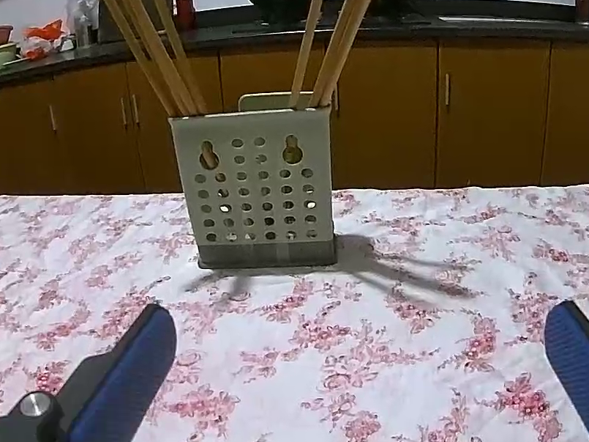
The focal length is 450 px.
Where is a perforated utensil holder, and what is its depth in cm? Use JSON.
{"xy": [256, 167], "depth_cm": 36.5}
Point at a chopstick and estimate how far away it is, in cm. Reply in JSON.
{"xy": [163, 94], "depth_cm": 33.5}
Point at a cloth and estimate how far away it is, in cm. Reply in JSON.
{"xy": [370, 429], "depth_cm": 23.6}
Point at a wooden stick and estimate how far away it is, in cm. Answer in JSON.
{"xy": [200, 97], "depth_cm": 34.2}
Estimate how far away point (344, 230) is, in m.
0.467
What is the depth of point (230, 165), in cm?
36.2
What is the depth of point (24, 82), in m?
1.498
